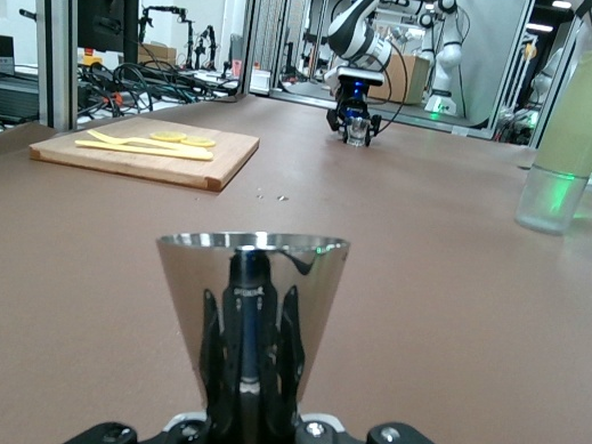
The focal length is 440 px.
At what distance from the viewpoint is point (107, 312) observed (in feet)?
0.895

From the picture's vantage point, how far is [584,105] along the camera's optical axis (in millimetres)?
566

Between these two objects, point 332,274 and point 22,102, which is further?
point 22,102

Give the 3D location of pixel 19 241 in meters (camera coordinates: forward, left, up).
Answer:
(0.338, 0.216, -0.015)

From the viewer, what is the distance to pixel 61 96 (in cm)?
63.6

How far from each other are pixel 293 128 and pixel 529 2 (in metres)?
1.770

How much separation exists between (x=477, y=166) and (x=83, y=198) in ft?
3.040

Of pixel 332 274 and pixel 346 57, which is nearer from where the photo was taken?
pixel 332 274

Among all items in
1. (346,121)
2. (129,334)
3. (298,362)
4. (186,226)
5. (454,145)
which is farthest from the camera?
(454,145)

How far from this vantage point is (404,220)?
0.557m

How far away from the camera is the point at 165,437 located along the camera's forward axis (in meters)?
0.113

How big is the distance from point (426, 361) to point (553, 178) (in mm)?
437

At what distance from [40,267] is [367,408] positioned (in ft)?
0.791

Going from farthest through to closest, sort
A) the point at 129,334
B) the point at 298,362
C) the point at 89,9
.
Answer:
the point at 89,9
the point at 129,334
the point at 298,362

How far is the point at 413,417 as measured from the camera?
23.3cm

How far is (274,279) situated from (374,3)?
1.079 m

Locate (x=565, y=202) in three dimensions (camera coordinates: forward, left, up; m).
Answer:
(0.604, -0.365, 0.026)

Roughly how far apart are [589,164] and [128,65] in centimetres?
101.5

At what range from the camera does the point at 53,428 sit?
0.187 metres

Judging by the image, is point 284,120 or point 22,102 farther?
point 284,120

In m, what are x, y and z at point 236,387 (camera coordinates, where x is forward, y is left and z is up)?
(0.103, 0.014, -0.039)

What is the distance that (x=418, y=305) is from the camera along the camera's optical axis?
355 millimetres

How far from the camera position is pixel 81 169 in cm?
52.6
